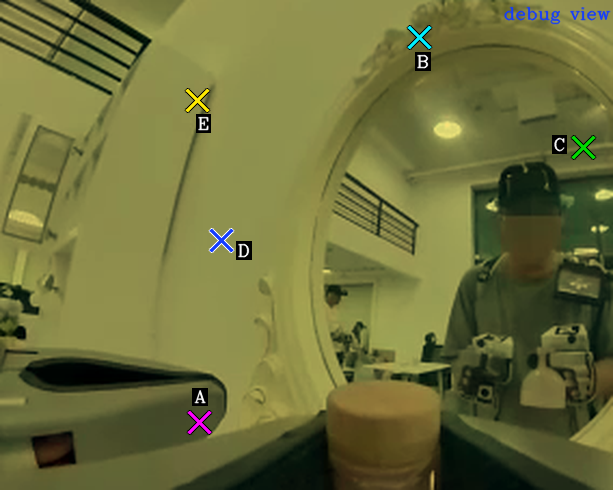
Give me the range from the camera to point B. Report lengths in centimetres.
43.0
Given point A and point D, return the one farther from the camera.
point D
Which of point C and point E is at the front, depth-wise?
point C
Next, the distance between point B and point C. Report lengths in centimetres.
29.6
